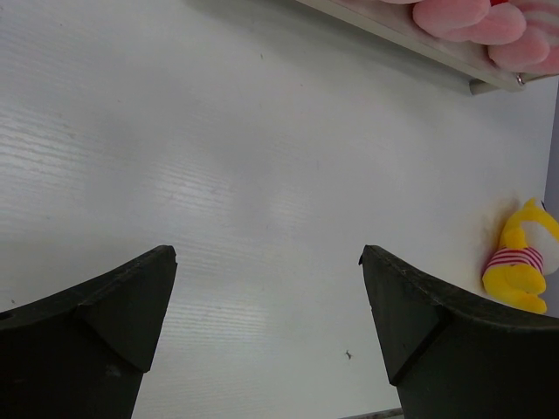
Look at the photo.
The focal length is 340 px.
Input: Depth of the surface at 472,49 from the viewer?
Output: 39.0 centimeters.
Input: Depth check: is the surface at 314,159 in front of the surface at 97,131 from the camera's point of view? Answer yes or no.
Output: No.
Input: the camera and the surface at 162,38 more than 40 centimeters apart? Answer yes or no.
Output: No.
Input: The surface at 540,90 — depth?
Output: That's 68.5 centimeters.
